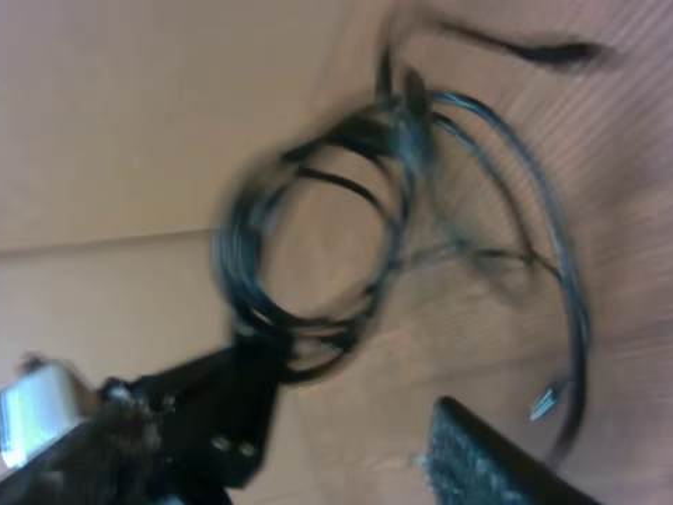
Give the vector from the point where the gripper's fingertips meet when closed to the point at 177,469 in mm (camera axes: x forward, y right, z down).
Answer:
(98, -61, 60)

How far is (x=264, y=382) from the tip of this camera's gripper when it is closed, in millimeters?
135

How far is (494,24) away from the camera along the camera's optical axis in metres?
0.374

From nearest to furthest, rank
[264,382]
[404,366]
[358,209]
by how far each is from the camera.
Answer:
[264,382] < [404,366] < [358,209]

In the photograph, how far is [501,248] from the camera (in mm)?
404

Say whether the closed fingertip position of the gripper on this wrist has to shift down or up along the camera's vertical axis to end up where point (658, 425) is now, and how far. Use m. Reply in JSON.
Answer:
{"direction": "down", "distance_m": 0.075}

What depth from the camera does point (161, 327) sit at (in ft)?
3.341

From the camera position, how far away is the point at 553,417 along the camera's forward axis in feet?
1.249

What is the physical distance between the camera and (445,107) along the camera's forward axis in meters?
0.442

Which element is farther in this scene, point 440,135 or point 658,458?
point 440,135

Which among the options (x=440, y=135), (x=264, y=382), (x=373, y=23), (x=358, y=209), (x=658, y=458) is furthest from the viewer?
(x=358, y=209)

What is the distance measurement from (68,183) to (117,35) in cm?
34.6

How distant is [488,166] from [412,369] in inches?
10.70

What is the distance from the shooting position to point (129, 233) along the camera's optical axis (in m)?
0.993

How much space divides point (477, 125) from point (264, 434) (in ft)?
1.025

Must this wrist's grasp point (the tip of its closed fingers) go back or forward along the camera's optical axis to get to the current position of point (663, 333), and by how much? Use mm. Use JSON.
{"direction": "forward", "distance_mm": 200}

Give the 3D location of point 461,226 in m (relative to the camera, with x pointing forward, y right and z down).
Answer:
(0.446, 0.118, -0.025)

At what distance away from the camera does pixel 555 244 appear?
0.354 meters

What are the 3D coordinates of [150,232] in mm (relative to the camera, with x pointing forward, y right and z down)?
(1014, -428, -47)

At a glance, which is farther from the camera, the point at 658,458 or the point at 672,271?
the point at 658,458

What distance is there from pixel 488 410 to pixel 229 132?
22.03 inches

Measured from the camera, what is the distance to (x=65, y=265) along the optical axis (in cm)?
101.3

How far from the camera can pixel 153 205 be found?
2.967 feet

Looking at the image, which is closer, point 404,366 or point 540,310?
point 540,310

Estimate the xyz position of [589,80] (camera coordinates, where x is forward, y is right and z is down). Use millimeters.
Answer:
(312, 165, -113)

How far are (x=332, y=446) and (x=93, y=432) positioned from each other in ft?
2.827

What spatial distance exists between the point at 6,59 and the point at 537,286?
0.610m
